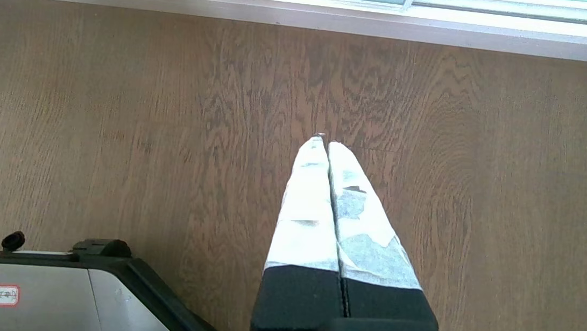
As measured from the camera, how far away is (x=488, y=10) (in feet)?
1.95

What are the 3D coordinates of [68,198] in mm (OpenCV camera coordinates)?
(-439, 63, 668)

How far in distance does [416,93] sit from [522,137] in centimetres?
22.4

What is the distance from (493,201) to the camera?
66.1 cm

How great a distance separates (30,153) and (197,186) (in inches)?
13.43

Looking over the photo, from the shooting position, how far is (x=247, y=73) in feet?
2.26

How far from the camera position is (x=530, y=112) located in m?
0.68

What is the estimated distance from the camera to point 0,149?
68.0 cm

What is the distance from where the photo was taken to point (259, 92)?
685mm

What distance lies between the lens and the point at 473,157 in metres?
0.67

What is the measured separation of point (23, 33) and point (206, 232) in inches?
21.86

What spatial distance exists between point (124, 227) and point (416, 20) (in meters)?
0.68

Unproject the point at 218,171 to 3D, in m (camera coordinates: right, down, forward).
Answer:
(-0.145, 0.012, 0.670)

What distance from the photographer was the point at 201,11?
0.69 meters

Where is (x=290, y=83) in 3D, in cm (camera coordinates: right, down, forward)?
(-0.6, -16.2, 68.6)

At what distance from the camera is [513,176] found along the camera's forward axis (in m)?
0.67

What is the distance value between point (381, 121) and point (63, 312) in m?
0.58

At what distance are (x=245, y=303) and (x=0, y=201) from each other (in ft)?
1.70
